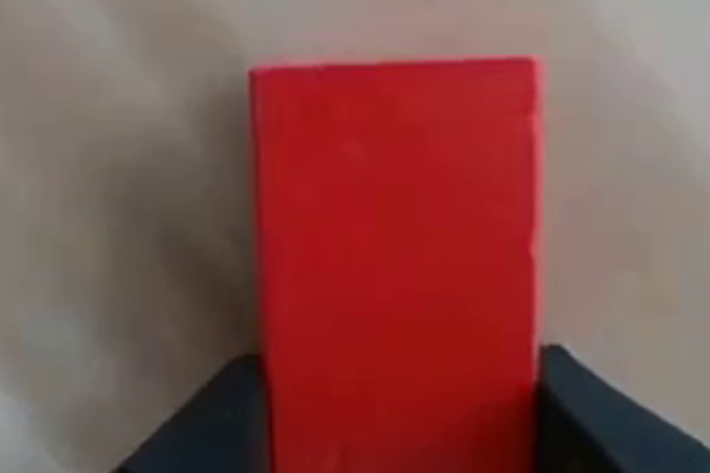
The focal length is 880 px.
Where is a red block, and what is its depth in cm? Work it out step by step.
Pixel: (401, 148)
Opposite edges: (266, 332), (535, 322)
Span in pixels = sqrt((535 - 266)^2 + (332 - 322)^2) = 269 px
True span: about 2.8 cm
Distance from the camera = focal length * true span / span in pixels = 880 * 2.8 / 269 = 9.2 cm
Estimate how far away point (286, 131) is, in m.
0.09
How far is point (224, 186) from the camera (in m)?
0.11
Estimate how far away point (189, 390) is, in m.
0.11
